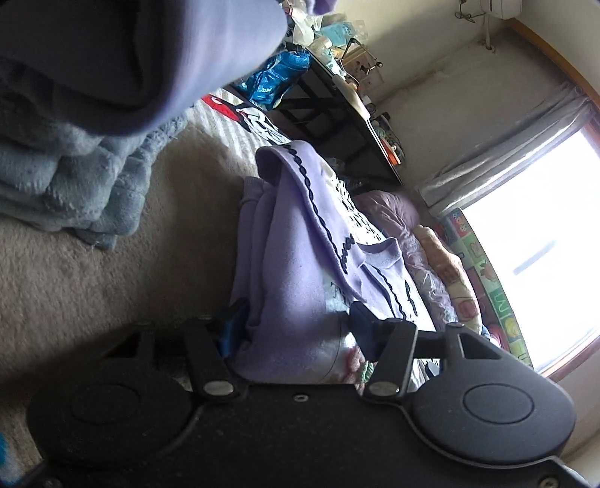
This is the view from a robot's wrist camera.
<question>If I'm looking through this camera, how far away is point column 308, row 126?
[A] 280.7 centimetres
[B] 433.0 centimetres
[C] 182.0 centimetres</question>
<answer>[C]</answer>
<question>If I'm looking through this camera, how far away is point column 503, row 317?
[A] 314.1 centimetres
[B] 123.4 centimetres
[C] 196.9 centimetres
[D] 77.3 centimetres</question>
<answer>[B]</answer>
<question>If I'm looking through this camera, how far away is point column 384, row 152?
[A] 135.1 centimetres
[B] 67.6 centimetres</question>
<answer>[A]</answer>
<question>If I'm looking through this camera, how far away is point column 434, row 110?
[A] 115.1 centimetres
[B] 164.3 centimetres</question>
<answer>[B]</answer>
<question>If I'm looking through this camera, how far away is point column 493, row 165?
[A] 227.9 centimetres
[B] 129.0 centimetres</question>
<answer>[B]</answer>
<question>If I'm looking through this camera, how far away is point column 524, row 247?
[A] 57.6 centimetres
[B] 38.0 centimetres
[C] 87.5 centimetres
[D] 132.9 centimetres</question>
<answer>[D]</answer>
